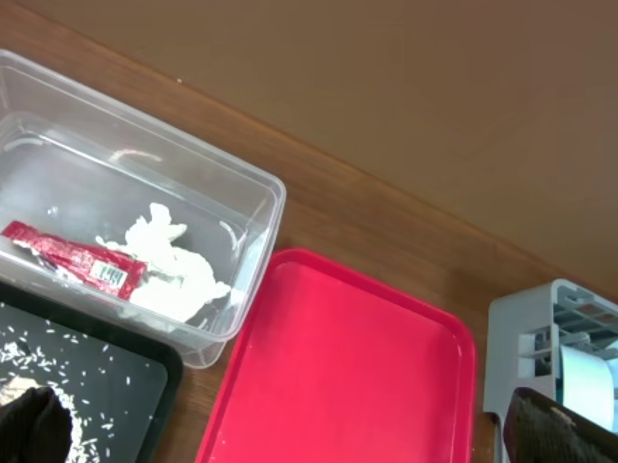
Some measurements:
what's the forward distance to the red wrapper from the fingertips along the gripper's pointing direction
A rough figure will do. Spell it out.
Thirty-two centimetres.
right shift needed to reach the red wrapper?
No.
